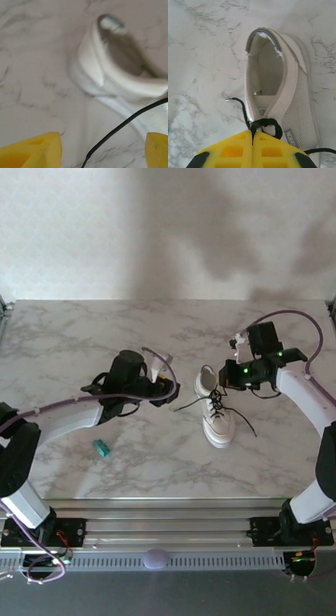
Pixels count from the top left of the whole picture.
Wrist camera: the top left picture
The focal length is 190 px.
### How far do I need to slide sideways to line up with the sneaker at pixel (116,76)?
Right by 13mm.

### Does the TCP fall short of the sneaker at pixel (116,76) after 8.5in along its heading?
No.

